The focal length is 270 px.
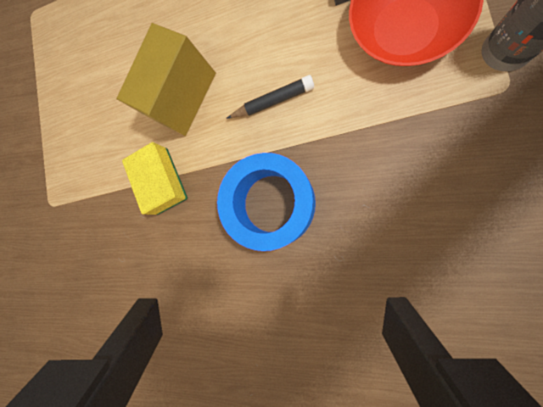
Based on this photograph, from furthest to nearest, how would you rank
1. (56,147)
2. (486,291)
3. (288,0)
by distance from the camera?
(56,147) > (288,0) > (486,291)

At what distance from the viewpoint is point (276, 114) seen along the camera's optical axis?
37.0cm

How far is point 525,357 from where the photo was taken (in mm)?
290

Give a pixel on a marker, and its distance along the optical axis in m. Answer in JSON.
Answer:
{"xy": [274, 97], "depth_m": 0.354}

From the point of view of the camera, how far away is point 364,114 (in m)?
0.343

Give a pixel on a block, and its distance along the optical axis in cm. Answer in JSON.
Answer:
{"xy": [167, 79], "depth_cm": 31.9}

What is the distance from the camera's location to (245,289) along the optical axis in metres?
0.366

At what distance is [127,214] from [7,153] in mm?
278

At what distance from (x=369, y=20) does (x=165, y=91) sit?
267 mm

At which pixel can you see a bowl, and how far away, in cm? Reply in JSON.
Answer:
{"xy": [412, 28], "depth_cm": 33.2}

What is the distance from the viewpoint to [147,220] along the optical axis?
0.408 m

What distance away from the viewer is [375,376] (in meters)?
0.323

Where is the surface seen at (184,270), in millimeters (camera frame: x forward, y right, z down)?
(389, -125, 95)

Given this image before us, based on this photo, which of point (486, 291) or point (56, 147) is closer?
point (486, 291)

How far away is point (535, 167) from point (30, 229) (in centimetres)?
72.1

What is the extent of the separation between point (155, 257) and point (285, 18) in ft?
1.270

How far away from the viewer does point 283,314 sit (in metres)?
0.352

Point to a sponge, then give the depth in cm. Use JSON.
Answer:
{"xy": [154, 179], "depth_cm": 36.6}

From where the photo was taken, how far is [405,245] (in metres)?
0.324

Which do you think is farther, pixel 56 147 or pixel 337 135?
pixel 56 147

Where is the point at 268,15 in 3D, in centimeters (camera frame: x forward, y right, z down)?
(38.2, -0.4, -26.4)
